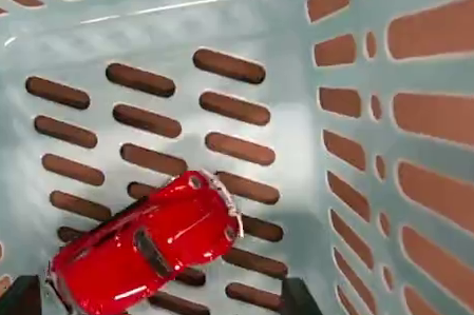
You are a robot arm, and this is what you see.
**What would the red toy car at pixel (187, 223) measure tip to tip (cm)?**
10

**Test: the red toy car at pixel (187, 223) width greater than 2cm?**
yep

**Compute the depth of the red toy car at pixel (187, 223) in camera coordinates. (in cm)**
20

